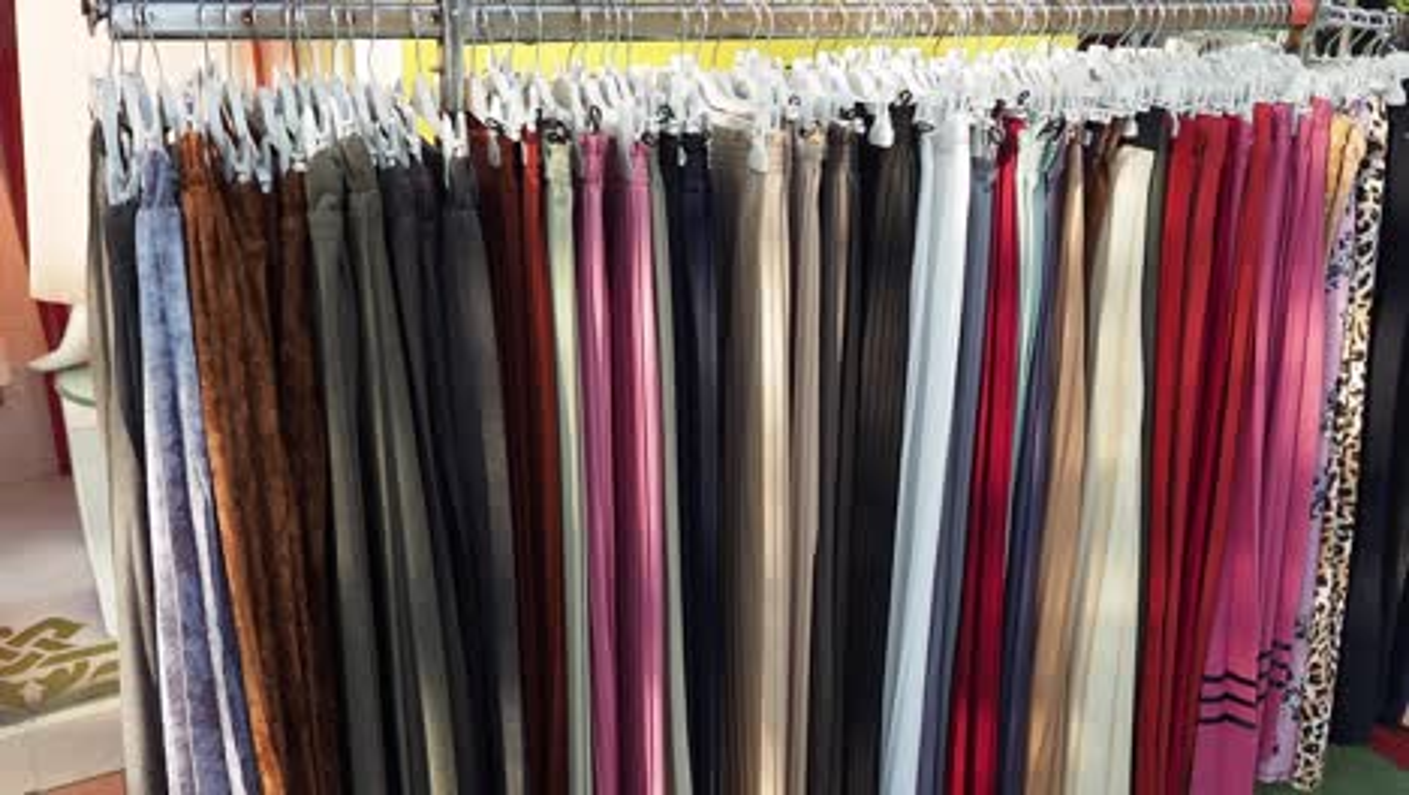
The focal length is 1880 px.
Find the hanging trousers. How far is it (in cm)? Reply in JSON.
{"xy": [1326, 435], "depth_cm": 283.3}
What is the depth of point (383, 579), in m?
2.238
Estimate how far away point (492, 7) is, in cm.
232.1
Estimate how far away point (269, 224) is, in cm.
214.5
